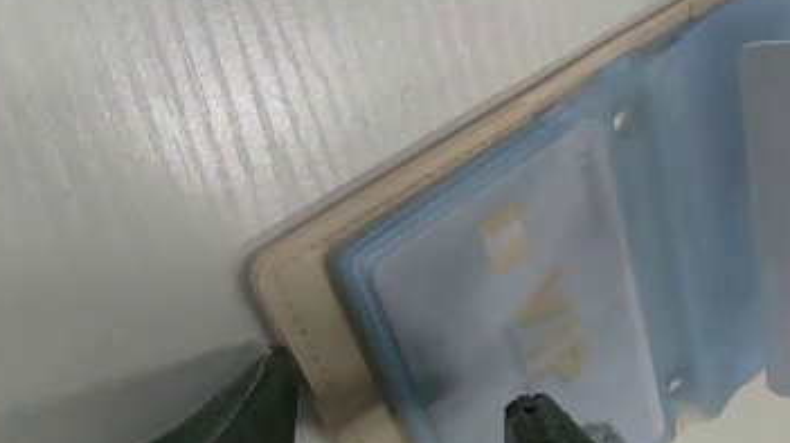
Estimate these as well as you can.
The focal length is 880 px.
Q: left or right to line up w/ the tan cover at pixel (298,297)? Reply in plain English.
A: The side of the gripper that the tan cover at pixel (298,297) is on is the left.
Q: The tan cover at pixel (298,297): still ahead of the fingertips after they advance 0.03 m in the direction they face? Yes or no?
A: no
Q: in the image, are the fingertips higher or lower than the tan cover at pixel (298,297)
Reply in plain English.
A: In the image, the fingertips appear lower than the tan cover at pixel (298,297).
